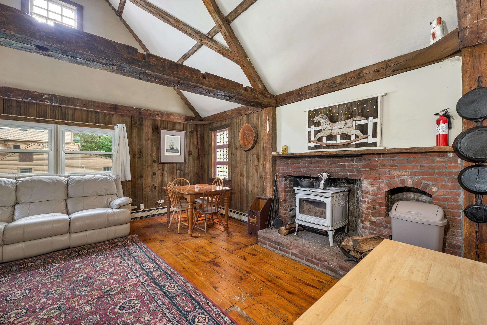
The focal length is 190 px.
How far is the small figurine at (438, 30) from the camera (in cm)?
192.7
